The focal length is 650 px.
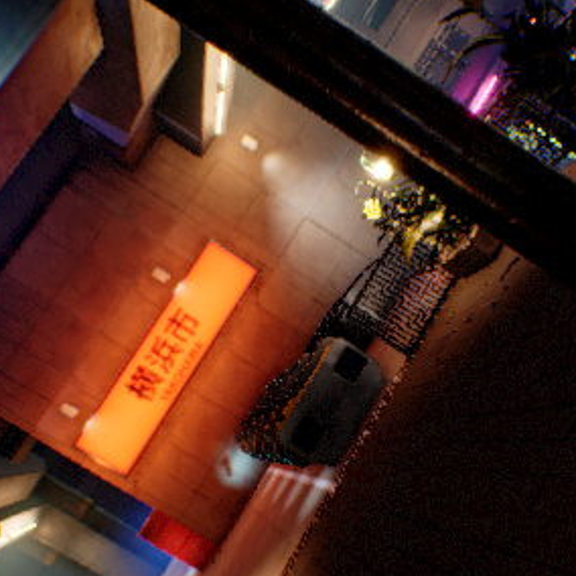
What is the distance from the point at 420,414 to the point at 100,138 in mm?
13568

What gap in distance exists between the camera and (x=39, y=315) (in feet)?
57.6

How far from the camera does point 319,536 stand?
331 inches

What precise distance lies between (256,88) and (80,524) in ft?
67.0

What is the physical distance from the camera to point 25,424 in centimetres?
1680

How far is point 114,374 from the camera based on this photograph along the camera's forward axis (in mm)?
17470

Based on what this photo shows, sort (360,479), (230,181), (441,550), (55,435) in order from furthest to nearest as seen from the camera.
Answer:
(230,181) > (55,435) > (360,479) > (441,550)

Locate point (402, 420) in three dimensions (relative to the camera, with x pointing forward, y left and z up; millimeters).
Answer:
(8194, -1481, -1761)

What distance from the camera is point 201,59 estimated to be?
1472 cm

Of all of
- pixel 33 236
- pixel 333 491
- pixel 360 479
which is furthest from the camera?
pixel 33 236

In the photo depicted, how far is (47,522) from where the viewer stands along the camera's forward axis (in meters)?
28.3

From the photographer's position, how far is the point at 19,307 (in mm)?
17540

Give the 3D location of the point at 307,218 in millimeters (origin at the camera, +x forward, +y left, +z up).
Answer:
(19381, -567, 1860)

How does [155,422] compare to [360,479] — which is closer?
[360,479]

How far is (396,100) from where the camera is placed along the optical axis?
4.17 ft

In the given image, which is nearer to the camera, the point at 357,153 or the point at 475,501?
the point at 475,501

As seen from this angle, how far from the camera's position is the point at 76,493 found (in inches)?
1153

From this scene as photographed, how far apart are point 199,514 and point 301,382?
27.2ft

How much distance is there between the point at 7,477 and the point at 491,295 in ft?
63.1

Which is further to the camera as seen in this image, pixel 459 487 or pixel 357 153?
pixel 357 153

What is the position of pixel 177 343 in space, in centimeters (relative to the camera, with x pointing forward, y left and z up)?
(1773, 301, -165)

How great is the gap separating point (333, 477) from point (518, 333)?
14.6 feet

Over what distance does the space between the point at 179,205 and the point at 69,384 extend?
5.81 meters
